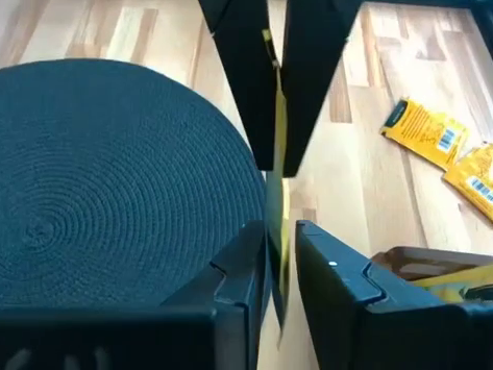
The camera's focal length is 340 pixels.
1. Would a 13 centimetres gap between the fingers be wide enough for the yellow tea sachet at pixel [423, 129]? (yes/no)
Yes
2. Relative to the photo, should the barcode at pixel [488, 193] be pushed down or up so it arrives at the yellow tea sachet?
Up
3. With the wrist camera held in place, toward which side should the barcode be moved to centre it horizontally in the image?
Left
